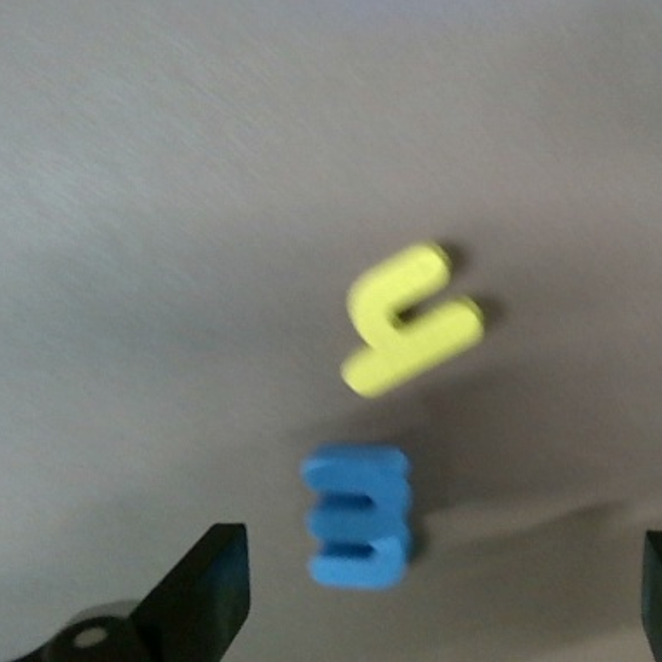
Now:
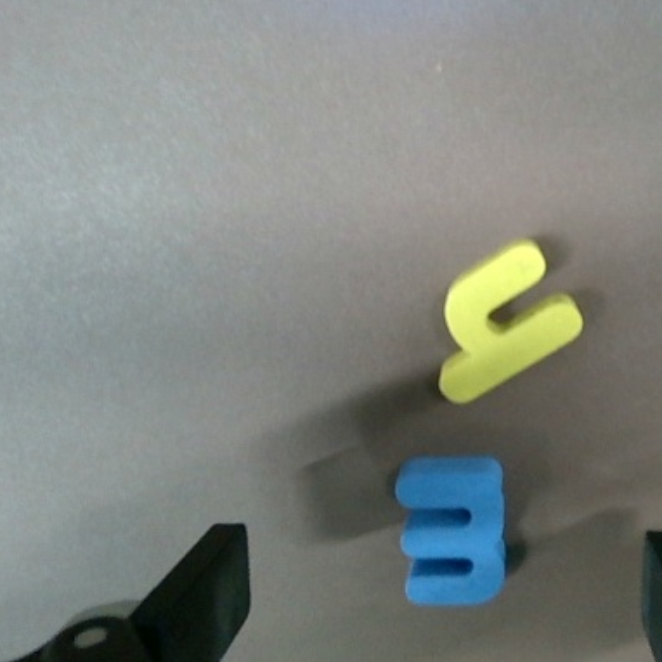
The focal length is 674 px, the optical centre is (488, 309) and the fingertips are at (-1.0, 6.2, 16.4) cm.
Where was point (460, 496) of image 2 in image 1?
[363, 483]
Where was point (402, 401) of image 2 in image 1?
[321, 392]
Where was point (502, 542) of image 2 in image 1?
[406, 530]
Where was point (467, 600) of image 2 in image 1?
[369, 584]
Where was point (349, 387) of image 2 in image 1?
[269, 375]
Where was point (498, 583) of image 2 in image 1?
[400, 568]
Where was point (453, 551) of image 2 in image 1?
[355, 536]
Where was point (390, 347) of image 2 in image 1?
[308, 339]
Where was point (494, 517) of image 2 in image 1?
[397, 505]
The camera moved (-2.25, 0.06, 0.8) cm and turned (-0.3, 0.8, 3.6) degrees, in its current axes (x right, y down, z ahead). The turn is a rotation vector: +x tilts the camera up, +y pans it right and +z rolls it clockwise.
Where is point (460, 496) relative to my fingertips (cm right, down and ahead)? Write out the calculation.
In image 1: (363, 483)
Lens distortion: small
With the camera's turn undone = (363, 483) rotated by (0.3, -0.8, -3.6) degrees = (365, 487)
Shift in x = 365 - 460 = -95 px
Pixels from centre = 365 - 488 = -123 px
Depth = (focal length * move right - pixels from centre * move ahead) / shift = (674 * (-2.25) - (-123) * 0.8) / (-95) = (-1516.5 - (-98.4)) / (-95) = -1418.1 / (-95) = 14.9 cm
Right of the camera = (x - centre x) * depth / focal length = (460 - 488) * 14.9 / 674 = -0.6 cm
Down from the camera = (y - centre y) * depth / focal length = (496 - 309) * 14.9 / 674 = 4.1 cm
From the fingertips = (right, down, depth) - fingertips = (-0.6, 4.1, 14.9) - (-1.0, 6.2, 16.4) = (0.4, -2.1, -1.5) cm
Between the fingers? no
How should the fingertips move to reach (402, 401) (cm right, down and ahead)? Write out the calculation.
In image 1: (321, 392)
Lens distortion: small
With the camera's turn undone = (321, 392) rotated by (0.3, -0.8, -3.6) degrees = (317, 399)
Shift in x = 317 - 402 = -85 px
Pixels from centre = 317 - 488 = -171 px
Depth = (focal length * move right - pixels from centre * move ahead) / shift = (674 * (-2.25) - (-171) * 0.8) / (-85) = (-1516.5 - (-136.8)) / (-85) = -1379.7 / (-85) = 16.2 cm
Right of the camera = (x - centre x) * depth / focal length = (402 - 488) * 16.2 / 674 = -2.1 cm
Down from the camera = (y - centre y) * depth / focal length = (401 - 309) * 16.2 / 674 = 2.2 cm
From the fingertips = (right, down, depth) - fingertips = (-2.1, 2.2, 16.2) - (-1.0, 6.2, 16.4) = (-1.1, -4.0, -0.2) cm
Between the fingers? no
